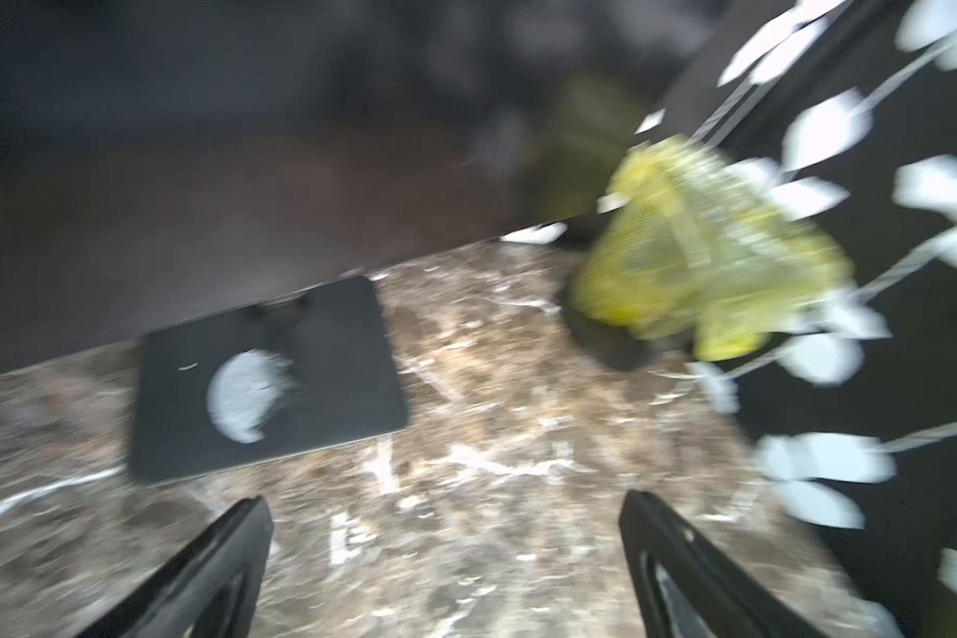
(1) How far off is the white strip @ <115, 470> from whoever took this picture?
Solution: about 29.1cm
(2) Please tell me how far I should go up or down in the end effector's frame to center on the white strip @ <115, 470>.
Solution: down: 15.3cm
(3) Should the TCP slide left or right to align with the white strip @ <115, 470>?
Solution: left
